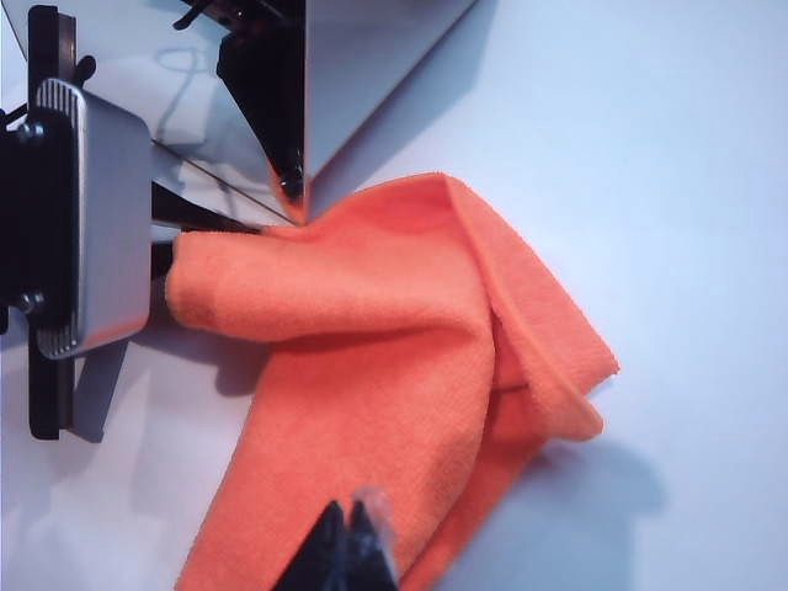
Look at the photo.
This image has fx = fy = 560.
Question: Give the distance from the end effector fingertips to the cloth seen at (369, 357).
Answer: About 13.3 cm.

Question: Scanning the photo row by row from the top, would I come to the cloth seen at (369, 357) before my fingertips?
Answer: Yes.

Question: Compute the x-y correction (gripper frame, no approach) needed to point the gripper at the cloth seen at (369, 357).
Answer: Left: 0.6 cm and down: 6.0 cm.

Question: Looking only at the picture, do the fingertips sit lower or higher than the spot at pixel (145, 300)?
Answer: Lower.

